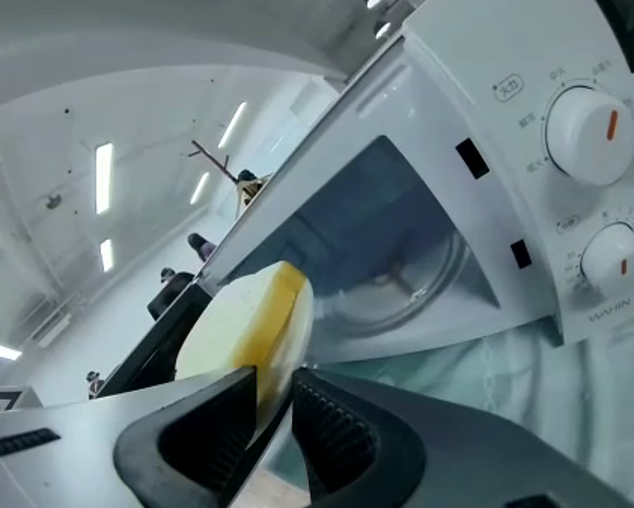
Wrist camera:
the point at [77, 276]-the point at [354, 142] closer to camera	point at [354, 142]
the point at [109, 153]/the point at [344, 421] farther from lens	point at [109, 153]
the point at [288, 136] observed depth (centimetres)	472
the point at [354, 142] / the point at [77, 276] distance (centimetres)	551
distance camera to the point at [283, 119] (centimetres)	459
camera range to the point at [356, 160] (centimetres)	14
